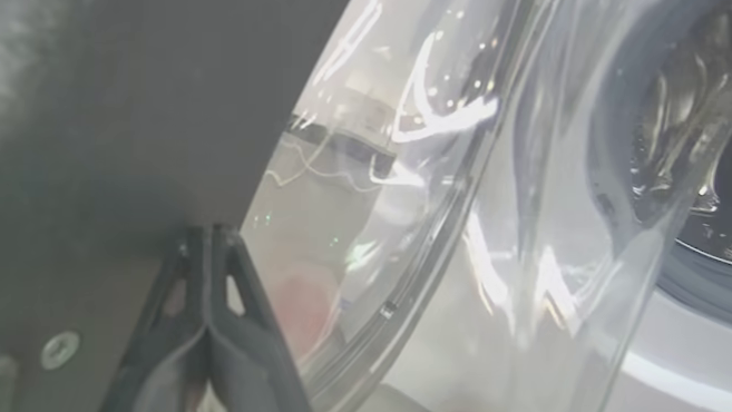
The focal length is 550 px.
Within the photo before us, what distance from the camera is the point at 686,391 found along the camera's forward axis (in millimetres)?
557

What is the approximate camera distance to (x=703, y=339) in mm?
545

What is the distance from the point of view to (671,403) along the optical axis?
22.35 inches

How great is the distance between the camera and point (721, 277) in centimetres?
52.7
